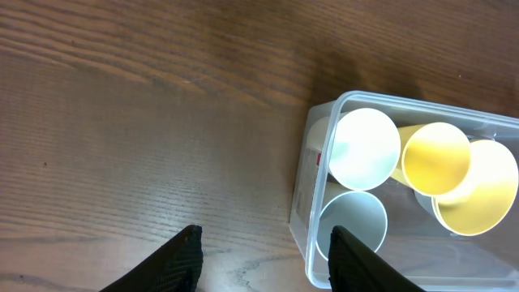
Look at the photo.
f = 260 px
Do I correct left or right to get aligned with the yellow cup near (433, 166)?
right
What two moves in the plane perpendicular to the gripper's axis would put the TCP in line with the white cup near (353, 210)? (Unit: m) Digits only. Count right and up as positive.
(+0.104, -0.124)
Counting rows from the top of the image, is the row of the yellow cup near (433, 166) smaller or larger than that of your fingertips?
Smaller
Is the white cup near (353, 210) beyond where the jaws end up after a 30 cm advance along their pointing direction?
No
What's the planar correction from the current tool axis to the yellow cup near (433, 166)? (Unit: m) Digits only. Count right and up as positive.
(+0.188, -0.073)
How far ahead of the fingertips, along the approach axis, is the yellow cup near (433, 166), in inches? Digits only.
7.0
